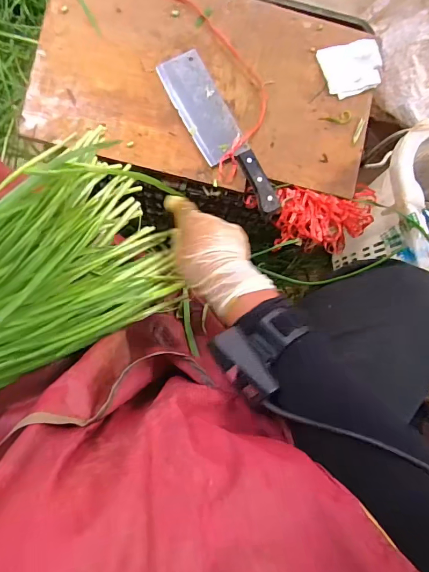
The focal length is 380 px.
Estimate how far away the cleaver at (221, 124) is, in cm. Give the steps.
Edges: (179, 54), (270, 216)
Physical span ~ 27.8 cm
Span in pixels = sqrt((270 - 179)**2 + (216 - 54)**2) = 186 px
Depth = focal length * physical span / span in pixels = 380 * 27.8 / 186 = 56.8 cm
